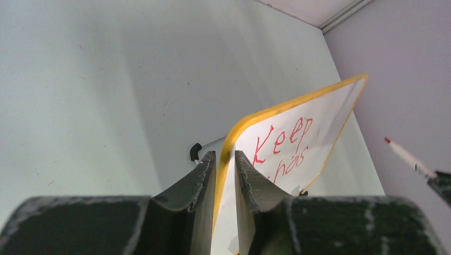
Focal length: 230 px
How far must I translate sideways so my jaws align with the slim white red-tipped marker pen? 19.6 centimeters to the right.
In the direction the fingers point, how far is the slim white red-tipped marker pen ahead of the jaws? 4.4 centimeters.
